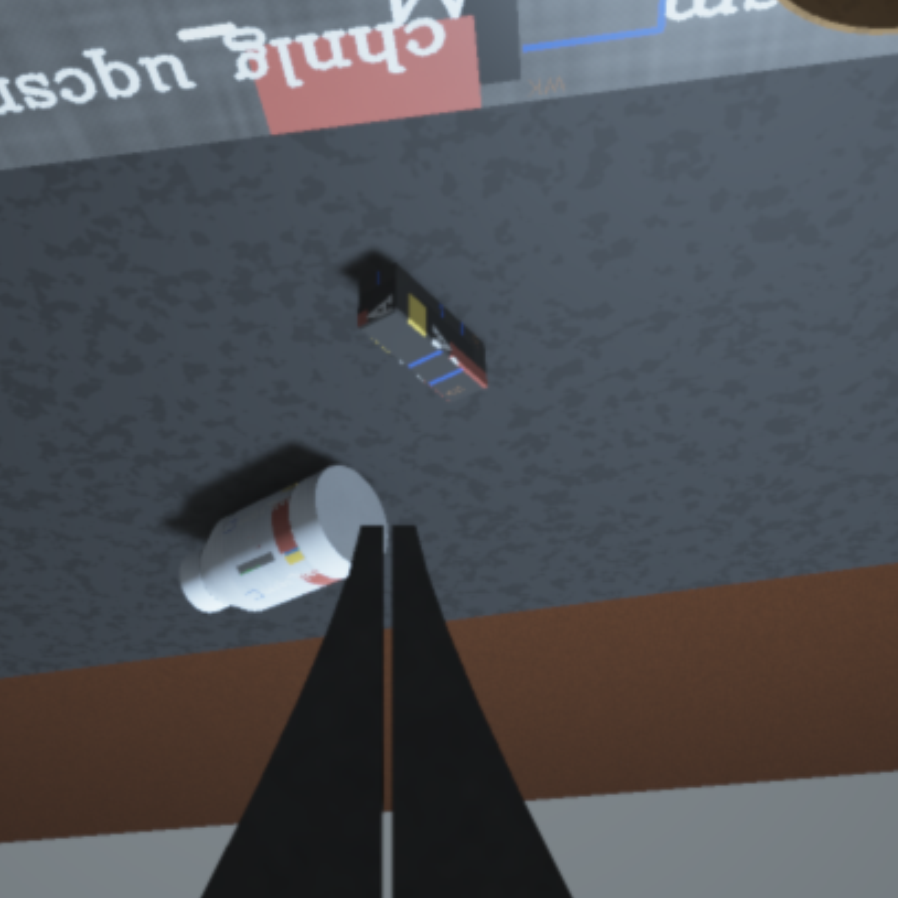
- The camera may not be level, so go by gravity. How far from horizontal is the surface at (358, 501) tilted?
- Approx. 90 degrees.
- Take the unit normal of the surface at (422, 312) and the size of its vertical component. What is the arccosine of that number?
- Approx. 89 degrees.
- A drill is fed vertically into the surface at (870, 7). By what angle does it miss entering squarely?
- Approx. 90 degrees.
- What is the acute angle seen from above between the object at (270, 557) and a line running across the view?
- Approx. 38 degrees.
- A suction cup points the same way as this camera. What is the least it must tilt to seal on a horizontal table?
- Approx. 57 degrees.
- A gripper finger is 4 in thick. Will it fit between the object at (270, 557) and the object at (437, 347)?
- No.
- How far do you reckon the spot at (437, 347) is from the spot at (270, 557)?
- Approx. 5 in.
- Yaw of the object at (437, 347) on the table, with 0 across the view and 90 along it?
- Approx. 56 degrees.
